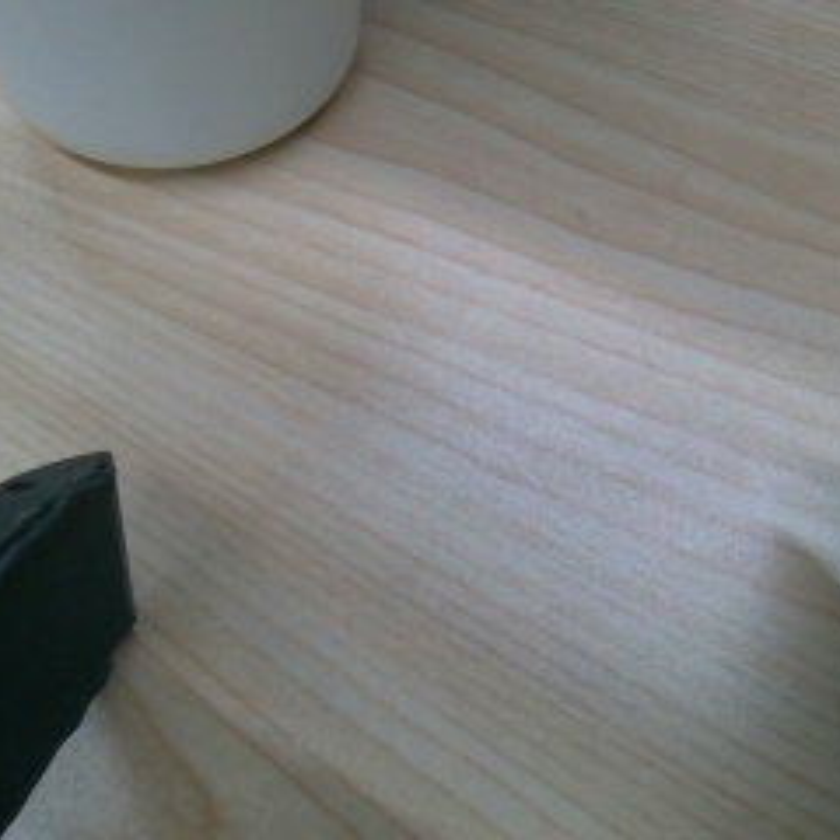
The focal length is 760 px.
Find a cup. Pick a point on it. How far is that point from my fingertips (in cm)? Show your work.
Where the fingertips would meet: at (485, 463), depth ≈ 11.2 cm
Cup: at (162, 82), depth ≈ 11.3 cm
Forward = object depth - fingertip depth = 11.3 - 11.2 = 0.1 cm
Right of the fingertips ≈ -4.8 cm
Down from the fingertips ≈ -5.7 cm
Distance = √(forward² + right² + down²) = √(0.1² + (-4.8)² + (-5.7)²) = 7.5 cm
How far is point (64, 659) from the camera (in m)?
0.070
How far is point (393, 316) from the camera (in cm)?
11.8
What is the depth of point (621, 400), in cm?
11.2
